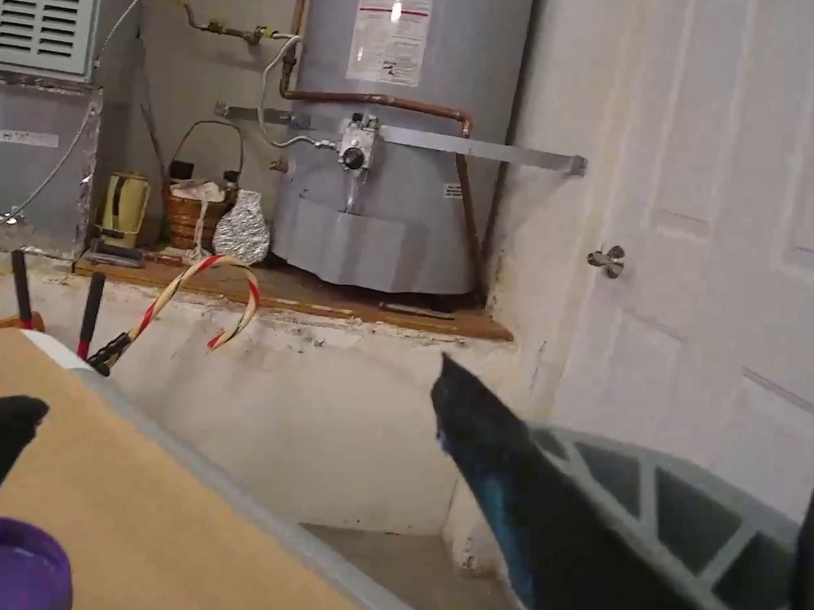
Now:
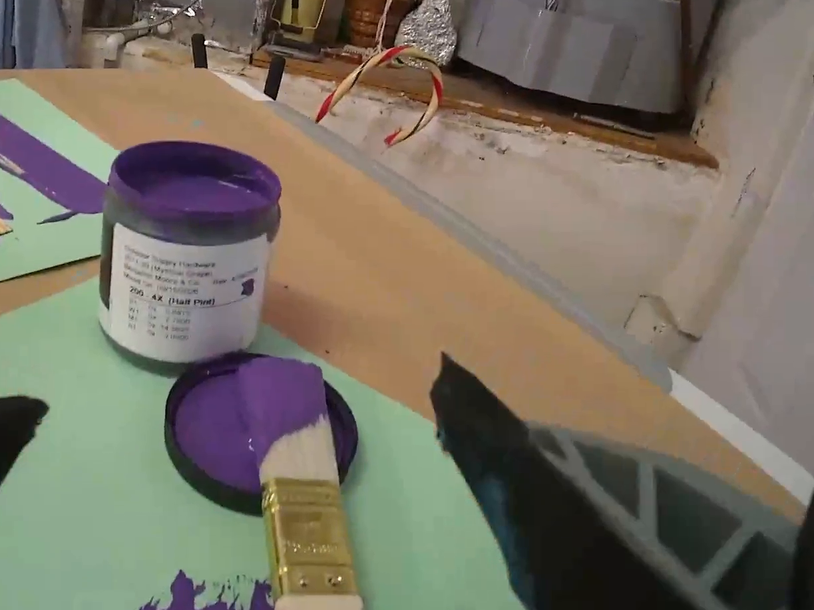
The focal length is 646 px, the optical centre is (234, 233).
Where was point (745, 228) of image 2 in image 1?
[545, 395]
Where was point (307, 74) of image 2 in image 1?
[129, 282]
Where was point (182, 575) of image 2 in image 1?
out of view
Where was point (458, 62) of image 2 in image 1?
[273, 257]
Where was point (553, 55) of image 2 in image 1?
[355, 253]
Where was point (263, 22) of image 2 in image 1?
[85, 228]
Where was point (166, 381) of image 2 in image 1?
out of view
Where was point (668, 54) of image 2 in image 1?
[456, 243]
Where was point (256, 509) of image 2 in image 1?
out of view
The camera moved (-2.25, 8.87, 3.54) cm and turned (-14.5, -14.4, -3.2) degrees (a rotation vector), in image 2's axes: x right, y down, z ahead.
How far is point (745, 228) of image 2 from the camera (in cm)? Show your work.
Match in image 1: (545, 395)
Lens distortion: too large to triangulate
Depth by eye ≈ 126.7 cm
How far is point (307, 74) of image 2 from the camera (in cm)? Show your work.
Match in image 1: (129, 282)
Lens distortion: small
With the camera's turn undone = (129, 282) rotated by (14.5, 14.4, 3.2) degrees = (295, 115)
Shift in y = 115 - 74 = 41 px
Pixels from centre = 115 - 233 = -118 px
Depth = (focal length * move down - pixels from centre * move ahead) / shift = (646 * 8.87 - (-118) * 3.54) / 41 = (5730.02 - (-417.72)) / 41 = 6147.74 / 41 = 149.9 cm
